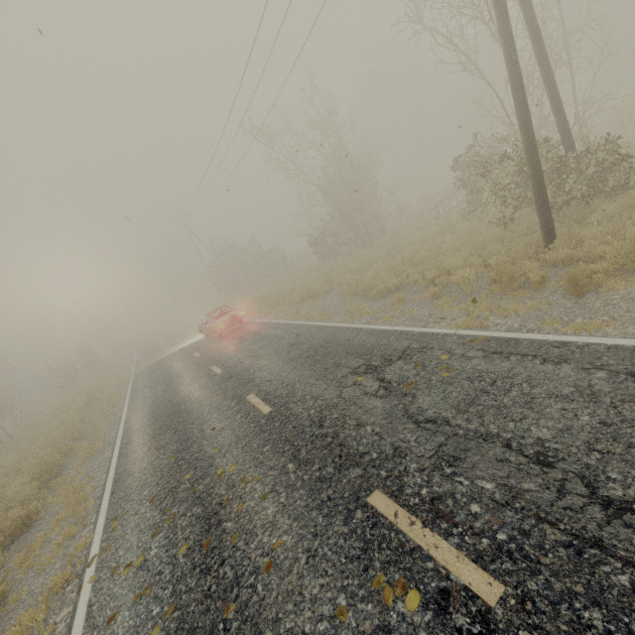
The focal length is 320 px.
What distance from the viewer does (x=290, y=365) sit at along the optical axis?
8.64 metres

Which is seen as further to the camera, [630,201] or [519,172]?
[519,172]

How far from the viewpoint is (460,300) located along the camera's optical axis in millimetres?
8023

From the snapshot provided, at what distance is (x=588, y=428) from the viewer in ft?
10.5

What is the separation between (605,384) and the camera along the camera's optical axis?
361 cm

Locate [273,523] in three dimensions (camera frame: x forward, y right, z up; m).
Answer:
(3.96, -0.55, -2.56)

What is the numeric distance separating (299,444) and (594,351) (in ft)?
14.4

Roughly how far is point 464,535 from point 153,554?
4.30 meters

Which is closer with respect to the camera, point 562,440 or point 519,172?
point 562,440

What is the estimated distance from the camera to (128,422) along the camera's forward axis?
11.3m

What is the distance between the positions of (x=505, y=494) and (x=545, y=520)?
36cm

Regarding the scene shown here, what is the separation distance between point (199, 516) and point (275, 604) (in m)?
2.20

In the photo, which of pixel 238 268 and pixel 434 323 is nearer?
pixel 434 323

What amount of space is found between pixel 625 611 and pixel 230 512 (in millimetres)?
4140

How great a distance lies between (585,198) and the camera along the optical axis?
8.98 meters

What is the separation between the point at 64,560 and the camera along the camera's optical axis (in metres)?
5.82

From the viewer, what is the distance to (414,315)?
8.55 m

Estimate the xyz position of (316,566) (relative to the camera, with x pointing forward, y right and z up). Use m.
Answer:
(3.20, -0.01, -2.50)

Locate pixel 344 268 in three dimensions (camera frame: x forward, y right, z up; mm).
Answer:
(19531, 1678, 3021)

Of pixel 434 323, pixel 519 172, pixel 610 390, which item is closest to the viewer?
pixel 610 390

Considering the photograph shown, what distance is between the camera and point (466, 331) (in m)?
6.18

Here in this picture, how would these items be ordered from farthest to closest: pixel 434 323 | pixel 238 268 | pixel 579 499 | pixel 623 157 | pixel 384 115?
1. pixel 384 115
2. pixel 238 268
3. pixel 623 157
4. pixel 434 323
5. pixel 579 499

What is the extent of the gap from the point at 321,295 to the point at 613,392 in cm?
1352
